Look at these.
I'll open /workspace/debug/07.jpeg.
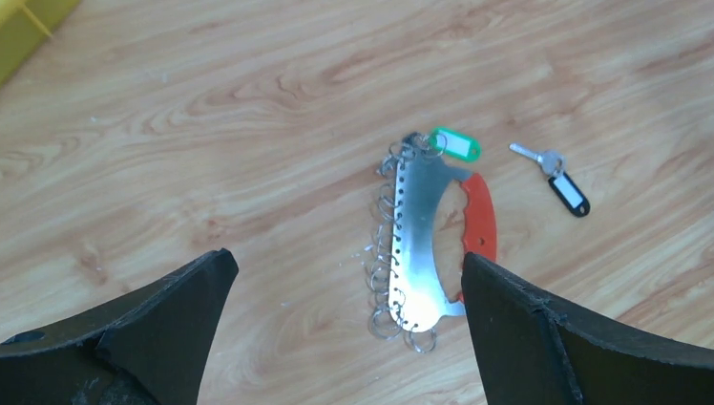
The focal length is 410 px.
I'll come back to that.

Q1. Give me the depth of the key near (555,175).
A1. Around 36.9 cm.

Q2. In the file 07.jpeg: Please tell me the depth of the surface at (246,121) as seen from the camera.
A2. Around 34.1 cm.

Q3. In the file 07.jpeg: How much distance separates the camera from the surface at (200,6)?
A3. Around 35.9 cm.

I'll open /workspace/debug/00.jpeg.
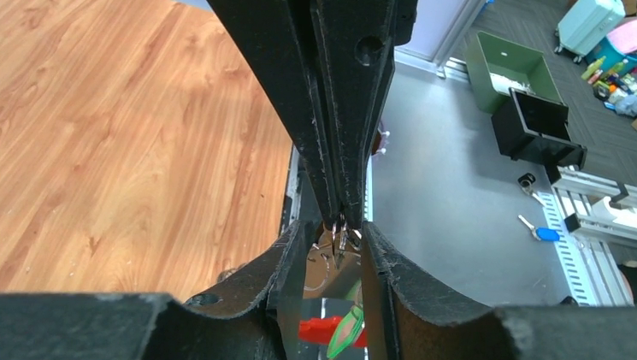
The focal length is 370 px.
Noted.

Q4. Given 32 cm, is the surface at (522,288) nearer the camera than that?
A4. No.

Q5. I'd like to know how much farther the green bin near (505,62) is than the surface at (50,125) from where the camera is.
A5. Around 38.8 cm.

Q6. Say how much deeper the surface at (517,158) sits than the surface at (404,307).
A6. Around 64.0 cm.

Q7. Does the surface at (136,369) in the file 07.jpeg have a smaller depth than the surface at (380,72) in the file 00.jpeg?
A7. Yes.

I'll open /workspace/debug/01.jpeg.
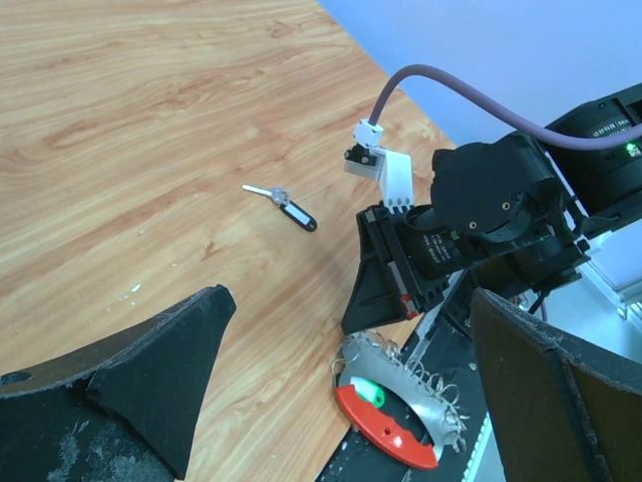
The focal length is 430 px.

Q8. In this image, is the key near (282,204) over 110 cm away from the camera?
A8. No.

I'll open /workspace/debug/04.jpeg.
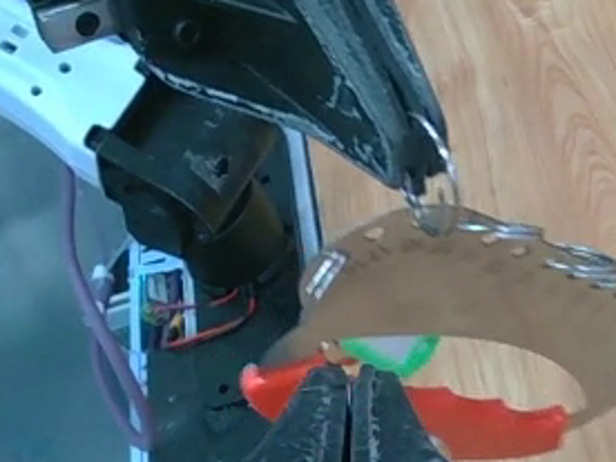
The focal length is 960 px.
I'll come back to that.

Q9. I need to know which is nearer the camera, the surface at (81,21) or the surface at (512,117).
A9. The surface at (81,21).

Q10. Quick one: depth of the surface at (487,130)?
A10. Around 59.2 cm.

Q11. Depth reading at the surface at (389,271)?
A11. Around 19.2 cm.

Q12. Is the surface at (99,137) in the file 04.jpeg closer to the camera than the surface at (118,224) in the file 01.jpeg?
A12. No.

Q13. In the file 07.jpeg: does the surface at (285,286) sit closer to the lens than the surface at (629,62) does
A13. Yes.

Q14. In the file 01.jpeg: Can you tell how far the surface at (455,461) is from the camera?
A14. Around 40.9 cm.

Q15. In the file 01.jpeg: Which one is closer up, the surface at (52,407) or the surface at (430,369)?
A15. The surface at (52,407).

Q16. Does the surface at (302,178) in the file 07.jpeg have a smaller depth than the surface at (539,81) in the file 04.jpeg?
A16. Yes.

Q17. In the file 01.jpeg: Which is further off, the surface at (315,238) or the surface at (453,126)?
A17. The surface at (453,126).

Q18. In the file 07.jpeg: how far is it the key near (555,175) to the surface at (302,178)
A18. Around 22.2 cm.

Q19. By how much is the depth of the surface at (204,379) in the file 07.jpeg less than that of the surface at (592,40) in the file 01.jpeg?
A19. 32.9 cm.

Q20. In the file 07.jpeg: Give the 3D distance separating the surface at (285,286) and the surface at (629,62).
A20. Around 39.6 cm.

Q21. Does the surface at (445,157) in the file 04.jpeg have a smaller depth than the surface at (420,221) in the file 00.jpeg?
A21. Yes.

